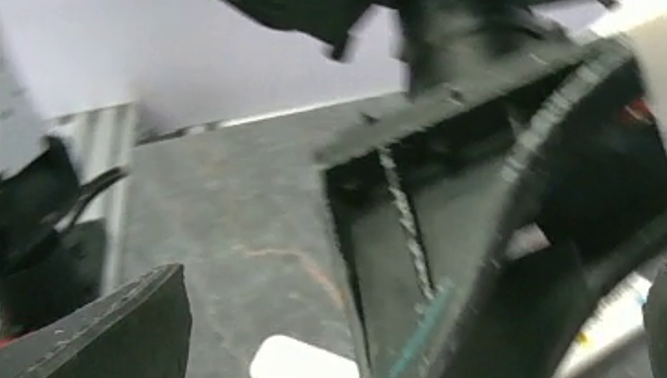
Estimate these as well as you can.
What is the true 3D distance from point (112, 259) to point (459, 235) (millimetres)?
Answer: 497 millimetres
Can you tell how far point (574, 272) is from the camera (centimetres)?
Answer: 26.1 centimetres
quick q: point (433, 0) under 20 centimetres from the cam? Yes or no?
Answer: no
